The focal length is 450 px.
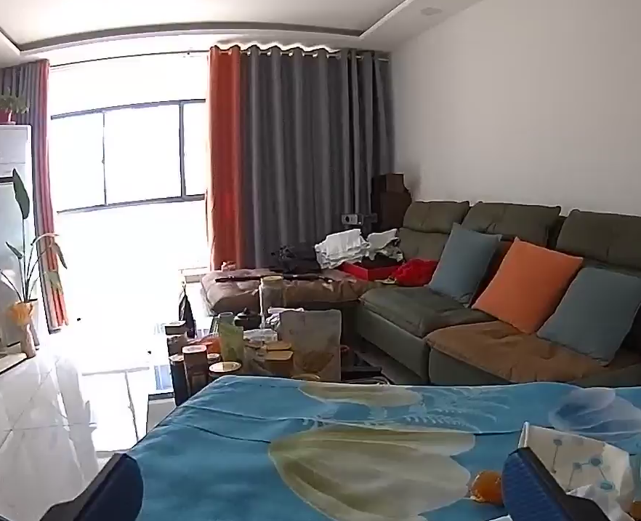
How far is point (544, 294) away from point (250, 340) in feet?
4.10

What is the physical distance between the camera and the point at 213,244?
11.989ft

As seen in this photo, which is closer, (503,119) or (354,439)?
(354,439)

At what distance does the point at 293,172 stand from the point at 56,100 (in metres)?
2.28

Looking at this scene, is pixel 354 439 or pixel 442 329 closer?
pixel 354 439

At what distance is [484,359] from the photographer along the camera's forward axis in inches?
57.68

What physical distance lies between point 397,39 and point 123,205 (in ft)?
9.15

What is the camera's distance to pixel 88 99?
3419 millimetres

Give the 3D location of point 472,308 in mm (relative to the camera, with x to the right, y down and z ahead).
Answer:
(722, 216, 2032)

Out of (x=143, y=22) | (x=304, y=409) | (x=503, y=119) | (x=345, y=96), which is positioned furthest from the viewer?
(x=345, y=96)

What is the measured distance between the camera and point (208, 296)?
2.50 meters

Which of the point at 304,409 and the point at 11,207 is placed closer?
the point at 304,409

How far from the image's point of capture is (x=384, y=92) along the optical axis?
3965 mm

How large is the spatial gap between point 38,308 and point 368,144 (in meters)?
3.11

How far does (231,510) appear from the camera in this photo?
9.60 inches

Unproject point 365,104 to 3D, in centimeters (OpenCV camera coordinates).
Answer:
(40.1, -143.7, 392.4)

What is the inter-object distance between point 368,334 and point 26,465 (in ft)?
5.96

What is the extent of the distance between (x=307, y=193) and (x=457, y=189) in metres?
1.34

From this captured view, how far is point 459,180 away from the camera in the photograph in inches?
120.13

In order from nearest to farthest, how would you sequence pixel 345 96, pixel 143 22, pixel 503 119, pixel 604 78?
pixel 604 78 → pixel 503 119 → pixel 143 22 → pixel 345 96

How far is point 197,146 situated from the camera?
3.84 m

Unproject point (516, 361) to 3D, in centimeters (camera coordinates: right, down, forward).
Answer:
(65.5, 31.9, 136.6)

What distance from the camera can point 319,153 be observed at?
3.86 m
